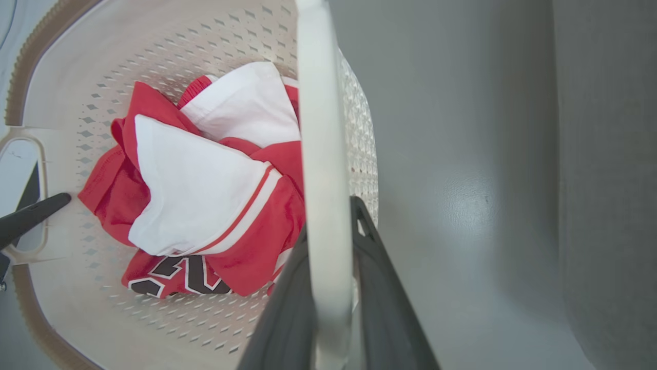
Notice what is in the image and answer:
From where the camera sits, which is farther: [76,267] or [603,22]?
[76,267]

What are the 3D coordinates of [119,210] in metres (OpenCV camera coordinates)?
(-0.191, 0.026, 0.222)

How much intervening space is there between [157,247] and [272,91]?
0.159 metres

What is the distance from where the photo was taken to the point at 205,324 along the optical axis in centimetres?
21.0

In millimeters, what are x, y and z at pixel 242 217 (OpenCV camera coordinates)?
(-64, 26, 186)

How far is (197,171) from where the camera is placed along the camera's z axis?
0.189m

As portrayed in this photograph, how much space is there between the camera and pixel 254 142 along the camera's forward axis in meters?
0.205

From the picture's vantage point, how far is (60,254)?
8.37 inches

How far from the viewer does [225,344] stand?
19.4 centimetres

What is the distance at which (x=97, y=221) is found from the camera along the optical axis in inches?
9.25

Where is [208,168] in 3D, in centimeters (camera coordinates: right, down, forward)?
(-9.0, -1.0, 18.7)

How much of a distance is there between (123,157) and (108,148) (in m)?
0.027

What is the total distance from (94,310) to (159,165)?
0.499ft

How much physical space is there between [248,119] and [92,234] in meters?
0.192

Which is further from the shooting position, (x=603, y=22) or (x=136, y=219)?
(x=136, y=219)

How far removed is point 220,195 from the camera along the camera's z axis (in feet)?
0.614

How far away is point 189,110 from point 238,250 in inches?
4.70

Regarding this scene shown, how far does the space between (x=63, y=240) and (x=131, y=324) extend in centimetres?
9.9

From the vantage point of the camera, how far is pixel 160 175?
19.4 cm

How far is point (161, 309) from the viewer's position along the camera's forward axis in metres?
0.222
